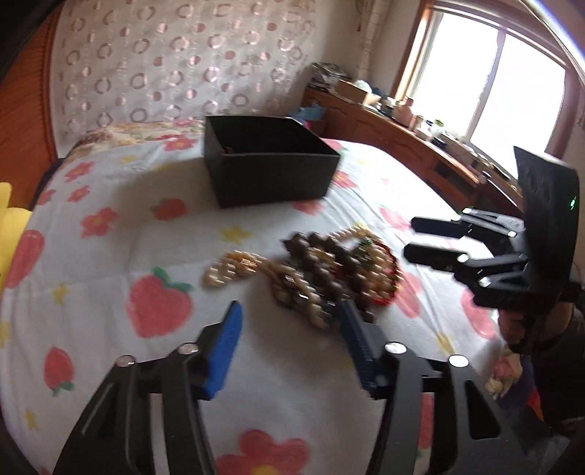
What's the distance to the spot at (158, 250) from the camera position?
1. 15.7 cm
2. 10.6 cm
1
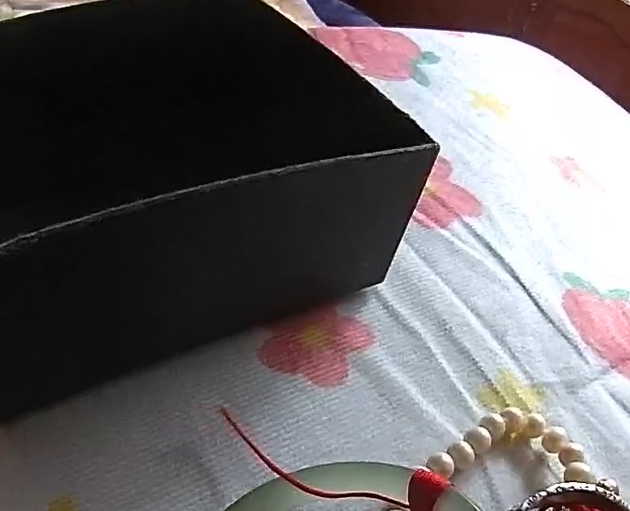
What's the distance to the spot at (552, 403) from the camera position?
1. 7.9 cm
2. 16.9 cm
2
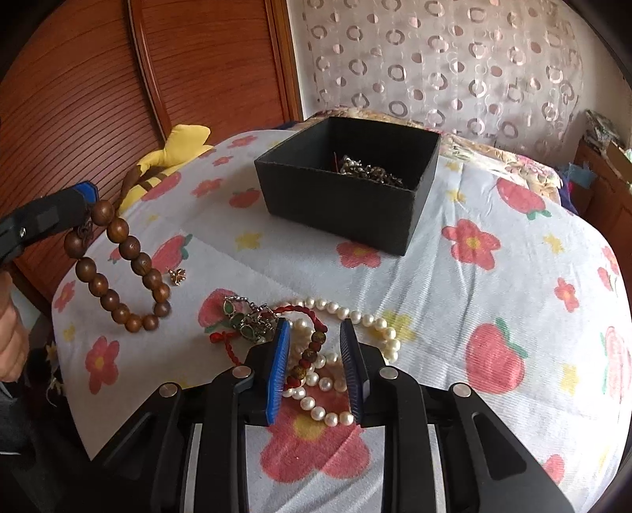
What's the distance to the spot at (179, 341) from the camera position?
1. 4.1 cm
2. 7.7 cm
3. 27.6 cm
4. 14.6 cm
4
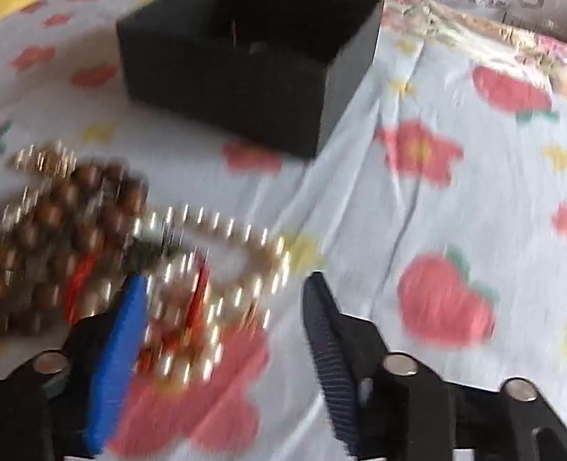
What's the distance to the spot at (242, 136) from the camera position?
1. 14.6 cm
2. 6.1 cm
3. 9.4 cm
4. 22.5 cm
4
